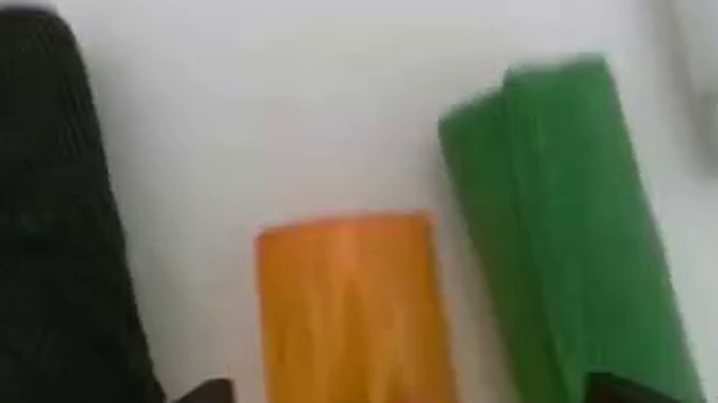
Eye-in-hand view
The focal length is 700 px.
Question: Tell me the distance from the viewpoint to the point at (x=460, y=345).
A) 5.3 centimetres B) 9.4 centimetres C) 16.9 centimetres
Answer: C) 16.9 centimetres

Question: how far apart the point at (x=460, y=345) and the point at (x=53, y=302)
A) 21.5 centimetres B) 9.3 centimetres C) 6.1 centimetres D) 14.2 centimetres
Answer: B) 9.3 centimetres

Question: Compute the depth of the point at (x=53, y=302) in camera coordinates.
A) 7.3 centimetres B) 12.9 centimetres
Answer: B) 12.9 centimetres

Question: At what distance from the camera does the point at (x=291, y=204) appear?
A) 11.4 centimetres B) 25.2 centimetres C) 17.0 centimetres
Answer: C) 17.0 centimetres

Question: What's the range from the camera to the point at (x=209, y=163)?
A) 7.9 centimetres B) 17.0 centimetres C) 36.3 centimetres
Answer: B) 17.0 centimetres

